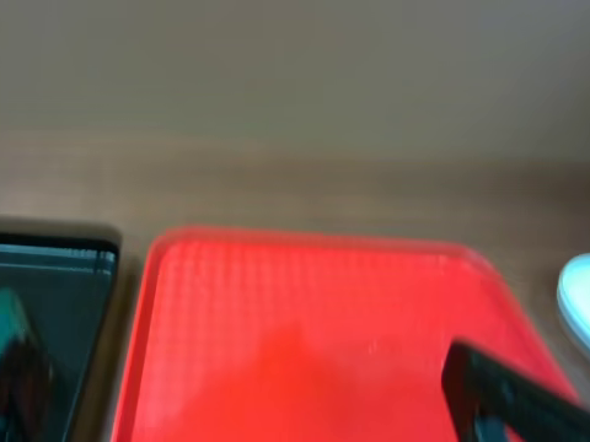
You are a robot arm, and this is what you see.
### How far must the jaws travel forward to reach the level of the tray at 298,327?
Looks like 23.9 centimetres.

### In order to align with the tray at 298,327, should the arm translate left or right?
Hmm, right.

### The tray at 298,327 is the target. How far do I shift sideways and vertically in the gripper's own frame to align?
Move the gripper 5.2 centimetres to the right and 19.5 centimetres down.

